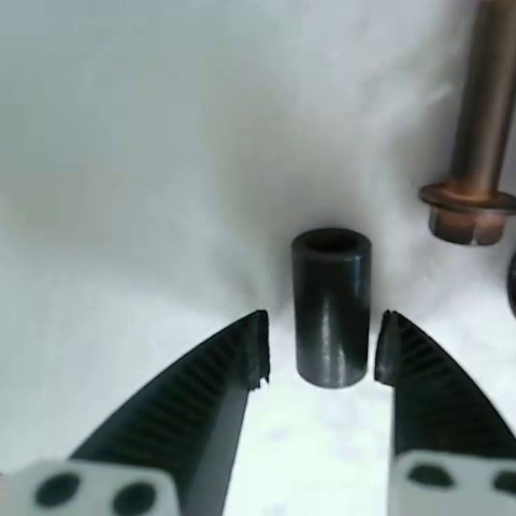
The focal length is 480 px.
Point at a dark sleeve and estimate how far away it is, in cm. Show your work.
Pixel: (330, 306)
Opposite edges: (331, 228), (331, 388)
Size in pixels = 388 - 228 = 160 px
Physical size ≈ 4.2 cm
Distance = focal length · physical size / size in pixels = 480 · 4.2 / 160 = 12.6 cm
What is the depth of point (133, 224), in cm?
12.8
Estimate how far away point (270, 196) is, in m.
0.123
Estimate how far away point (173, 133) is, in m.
0.117
